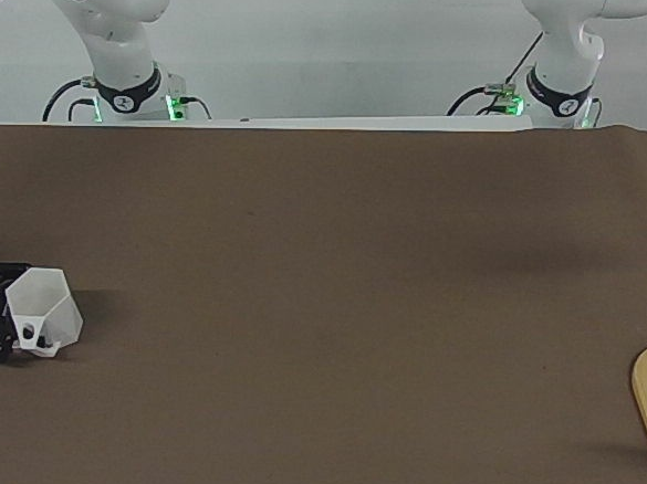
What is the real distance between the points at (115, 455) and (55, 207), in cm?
45.7
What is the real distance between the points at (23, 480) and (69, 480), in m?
0.06
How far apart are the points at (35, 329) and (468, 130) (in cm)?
80.4
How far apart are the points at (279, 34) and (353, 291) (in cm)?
102.1
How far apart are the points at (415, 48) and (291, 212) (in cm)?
92.3
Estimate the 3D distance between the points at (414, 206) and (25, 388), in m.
0.65
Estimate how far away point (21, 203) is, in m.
1.13
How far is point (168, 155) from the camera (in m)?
1.20
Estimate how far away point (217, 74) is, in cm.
191.3
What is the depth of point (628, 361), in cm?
97.4
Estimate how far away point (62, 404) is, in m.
0.92
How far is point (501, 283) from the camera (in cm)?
105.7
